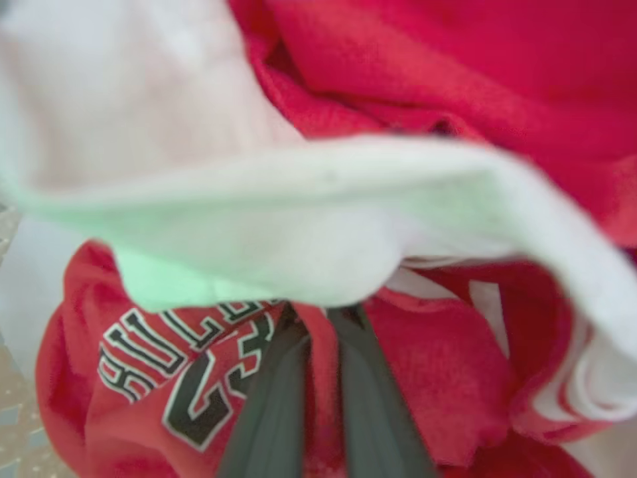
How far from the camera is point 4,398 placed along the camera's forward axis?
0.120 m

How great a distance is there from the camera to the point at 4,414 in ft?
0.381

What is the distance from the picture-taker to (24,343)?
5.23 inches

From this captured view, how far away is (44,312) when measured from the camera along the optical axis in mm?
137

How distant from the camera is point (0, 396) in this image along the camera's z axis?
0.391 ft

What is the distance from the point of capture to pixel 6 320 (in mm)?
131

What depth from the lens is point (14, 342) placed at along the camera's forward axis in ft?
0.431

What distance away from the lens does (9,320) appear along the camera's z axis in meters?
0.131

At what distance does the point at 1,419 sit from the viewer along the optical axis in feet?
0.376
